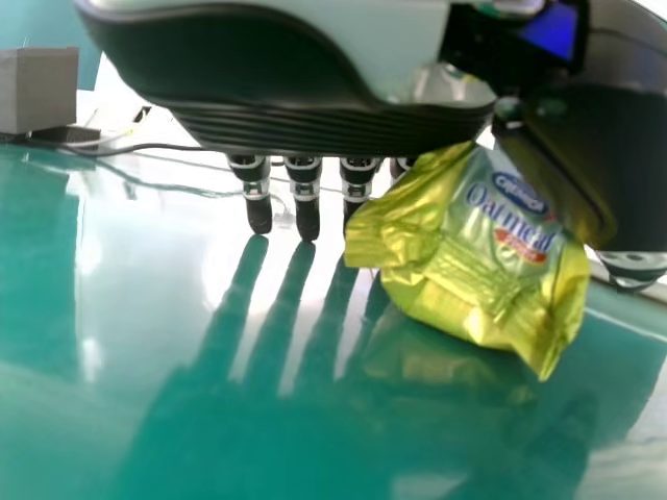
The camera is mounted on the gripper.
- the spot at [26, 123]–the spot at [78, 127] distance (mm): 97
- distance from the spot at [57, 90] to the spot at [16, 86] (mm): 63
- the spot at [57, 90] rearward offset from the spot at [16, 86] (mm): 59
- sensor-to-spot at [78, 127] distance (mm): 475
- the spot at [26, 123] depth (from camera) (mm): 381
